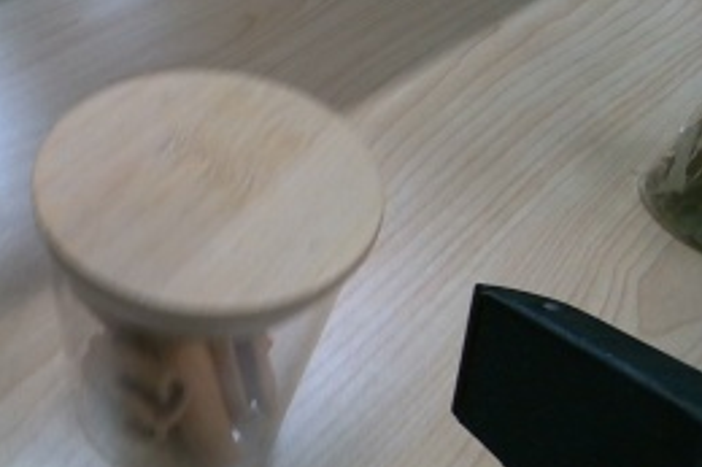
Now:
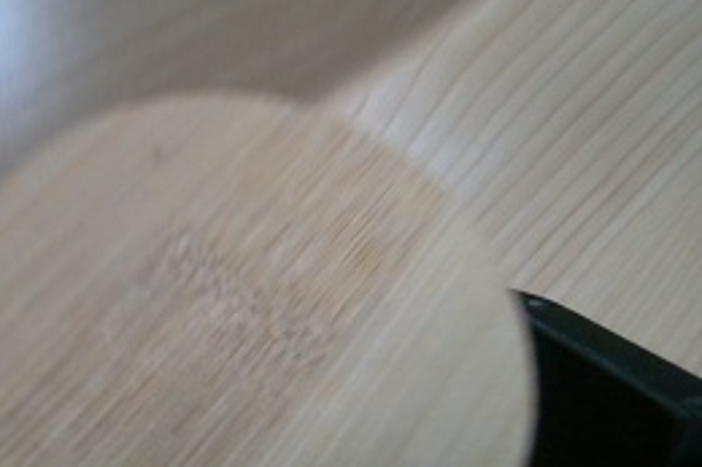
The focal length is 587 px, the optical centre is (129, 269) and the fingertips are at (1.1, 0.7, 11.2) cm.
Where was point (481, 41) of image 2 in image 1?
[394, 115]
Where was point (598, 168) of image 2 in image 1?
[483, 198]
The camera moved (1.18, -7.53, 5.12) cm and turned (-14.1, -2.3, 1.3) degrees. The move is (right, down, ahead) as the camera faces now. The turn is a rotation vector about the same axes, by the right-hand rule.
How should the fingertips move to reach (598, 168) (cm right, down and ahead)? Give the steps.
Match in image 1: (483, 198)
Lens distortion: small
Without the rotation = (483, 198) rotated by (14.1, 2.3, -1.3) degrees = (537, 30)
Shift in y = 30 − 168 = -138 px
Pixels from centre = 30 − 269 = -239 px
Depth = (focal length × move down − pixels from centre × move ahead) / shift = (587 × (-7.53) − (-239) × 5.12) / (-138) = (-4420.11 − (-1223.68)) / (-138) = -3196.43 / (-138) = 23.2 cm
Right of the camera ≈ 18.8 cm
Down from the camera ≈ -4.0 cm
From the fingertips = (right, down, depth) − fingertips = (18.8, -4.0, 23.2) − (1.1, 0.7, 11.2) = (17.7, -4.7, 12.0) cm
Between the fingers? no
